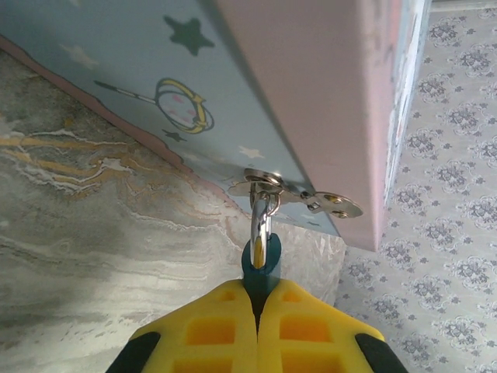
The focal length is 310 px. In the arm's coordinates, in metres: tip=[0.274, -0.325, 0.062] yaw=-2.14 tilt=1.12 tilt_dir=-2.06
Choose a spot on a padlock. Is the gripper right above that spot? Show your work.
Padlock: pixel (261, 263)
Where the gripper would land: (142, 262)
Offset right in the image ≈ 0.000 m
Offset up in the image ≈ 0.015 m
Image right, in the arm's axes = (cos(yaw), sin(yaw)) = (cos(-2.14), sin(-2.14)) = (-0.539, -0.842)
Image up, in the arm's axes = (-sin(yaw), cos(yaw)) = (0.842, -0.539)
Move = offset right · image right + offset up · image up = 0.000 · (-0.539, -0.842) + 0.015 · (0.842, -0.539) = (0.013, -0.008) m
Target = tip + move = (0.274, -0.325) + (0.013, -0.008) = (0.287, -0.333) m
Distance to move = √(0.013² + (-0.008)²) = 0.015 m
Lined up (within 0.02 m)? 0.015 < 0.02, so yes
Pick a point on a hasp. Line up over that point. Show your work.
Hasp: pixel (299, 196)
Where the gripper would land: (142, 262)
Offset right in the image ≈ 0.021 m
Offset up in the image ≈ 0.029 m
Image right, in the arm's axes = (cos(yaw), sin(yaw)) = (cos(-2.14), sin(-2.14)) = (-0.539, -0.842)
Image up, in the arm's axes = (-sin(yaw), cos(yaw)) = (0.842, -0.539)
Move = offset right · image right + offset up · image up = 0.021 · (-0.539, -0.842) + 0.029 · (0.842, -0.539) = (0.013, -0.033) m
Target = tip + move = (0.274, -0.325) + (0.013, -0.033) = (0.287, -0.358) m
Distance to move = √(0.013² + (-0.033)²) = 0.035 m
Lined up before moving (within 0.02 m)? 0.035 ≥ 0.02, so no
